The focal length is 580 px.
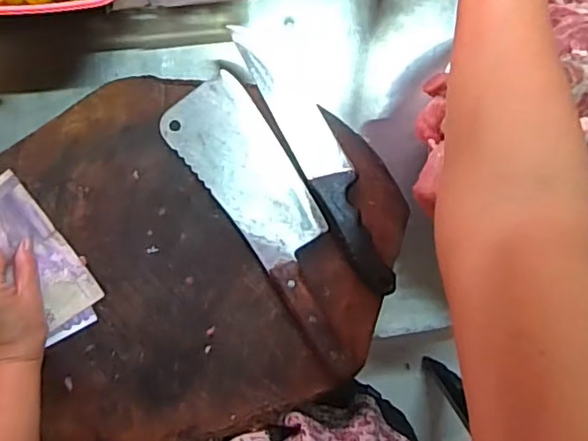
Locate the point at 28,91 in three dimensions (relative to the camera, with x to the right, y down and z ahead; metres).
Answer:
(-0.310, -0.150, 0.651)

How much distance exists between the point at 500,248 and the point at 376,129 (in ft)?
1.334

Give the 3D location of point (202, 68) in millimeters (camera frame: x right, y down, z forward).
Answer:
(-109, -181, 674)

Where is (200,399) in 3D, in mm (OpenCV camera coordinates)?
(-95, 180, 600)

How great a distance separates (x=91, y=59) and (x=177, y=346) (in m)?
0.345

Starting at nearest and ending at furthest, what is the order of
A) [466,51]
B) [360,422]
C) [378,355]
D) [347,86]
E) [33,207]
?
[466,51] → [33,207] → [360,422] → [347,86] → [378,355]

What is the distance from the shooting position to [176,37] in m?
0.677

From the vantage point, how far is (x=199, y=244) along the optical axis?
0.598 m

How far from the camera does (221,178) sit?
0.591 metres

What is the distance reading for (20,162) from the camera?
1.842ft

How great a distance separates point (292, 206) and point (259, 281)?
85 mm

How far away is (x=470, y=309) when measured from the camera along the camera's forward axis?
0.355 m

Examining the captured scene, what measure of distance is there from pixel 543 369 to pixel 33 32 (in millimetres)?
612

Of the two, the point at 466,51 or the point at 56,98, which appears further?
the point at 56,98

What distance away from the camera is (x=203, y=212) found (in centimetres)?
59.6

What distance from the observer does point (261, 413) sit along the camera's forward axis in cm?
61.3

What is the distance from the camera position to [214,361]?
1.980ft

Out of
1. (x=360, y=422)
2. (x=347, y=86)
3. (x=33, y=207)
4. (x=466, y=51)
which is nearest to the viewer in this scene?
(x=466, y=51)

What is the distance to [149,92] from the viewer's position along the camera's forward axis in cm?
58.0

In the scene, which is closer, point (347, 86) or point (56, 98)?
point (56, 98)

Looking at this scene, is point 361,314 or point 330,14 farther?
point 330,14

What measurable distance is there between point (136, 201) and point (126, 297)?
3.84 inches

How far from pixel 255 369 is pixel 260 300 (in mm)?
71
